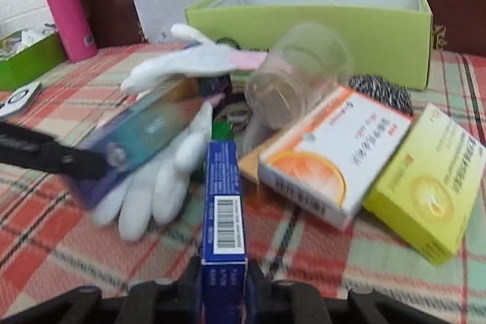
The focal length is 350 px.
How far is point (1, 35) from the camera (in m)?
0.825
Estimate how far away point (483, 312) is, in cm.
15.3
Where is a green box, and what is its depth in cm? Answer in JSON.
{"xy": [382, 20], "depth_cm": 29.6}
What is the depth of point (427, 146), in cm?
21.9
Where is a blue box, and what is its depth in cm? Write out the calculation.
Pixel: (224, 251)
Opposite edges: (202, 240), (244, 239)
Apparent size = √((244 − 202)² + (240 − 239)²) = 42 px
Real size ≈ 1.5 cm
Depth = focal length × real size / apparent size = 350 × 1.5 / 42 = 12.5 cm
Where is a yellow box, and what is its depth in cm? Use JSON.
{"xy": [424, 193], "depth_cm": 19.5}
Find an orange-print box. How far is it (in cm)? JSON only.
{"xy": [327, 162], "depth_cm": 21.4}
